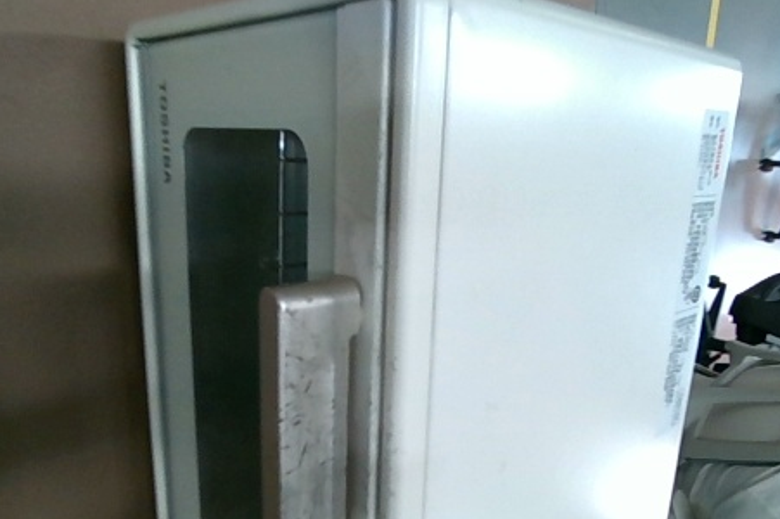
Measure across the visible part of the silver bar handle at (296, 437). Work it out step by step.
Actual size ≈ 2.5 cm
Endpoints: (262, 437), (346, 437)
Size in the image = 346 - 262 = 84 px
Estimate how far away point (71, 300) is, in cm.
31.7
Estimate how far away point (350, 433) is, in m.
0.200
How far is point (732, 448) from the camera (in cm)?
123.1
